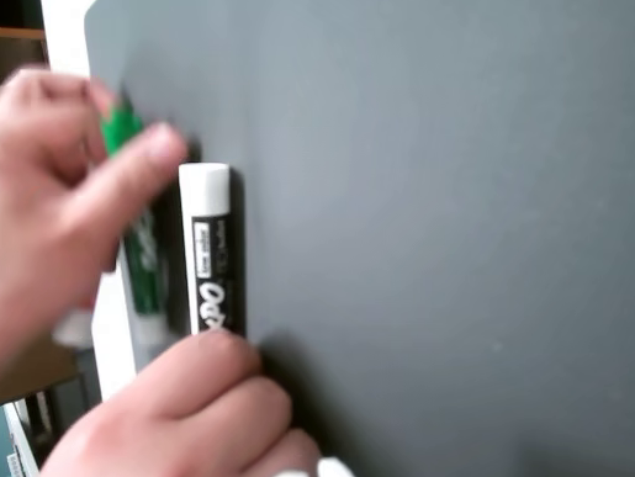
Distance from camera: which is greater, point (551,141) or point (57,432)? point (57,432)
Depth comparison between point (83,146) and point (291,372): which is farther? point (83,146)
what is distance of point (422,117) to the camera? 10.2 cm
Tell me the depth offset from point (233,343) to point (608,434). -6.0 cm
